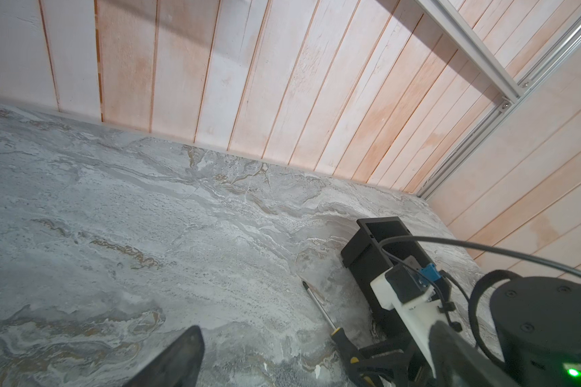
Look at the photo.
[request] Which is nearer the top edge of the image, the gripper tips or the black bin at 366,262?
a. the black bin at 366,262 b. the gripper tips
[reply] a
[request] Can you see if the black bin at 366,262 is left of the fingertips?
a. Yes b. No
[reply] b
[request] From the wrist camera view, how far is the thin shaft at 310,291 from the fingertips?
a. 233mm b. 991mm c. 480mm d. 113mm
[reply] a
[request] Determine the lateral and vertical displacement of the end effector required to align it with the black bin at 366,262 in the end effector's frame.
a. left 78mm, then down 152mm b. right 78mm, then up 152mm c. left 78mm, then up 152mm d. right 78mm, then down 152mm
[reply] d
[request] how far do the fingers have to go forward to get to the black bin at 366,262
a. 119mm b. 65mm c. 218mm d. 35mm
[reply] c
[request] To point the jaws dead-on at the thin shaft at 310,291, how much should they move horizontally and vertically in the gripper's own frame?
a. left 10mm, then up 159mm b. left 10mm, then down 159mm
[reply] b
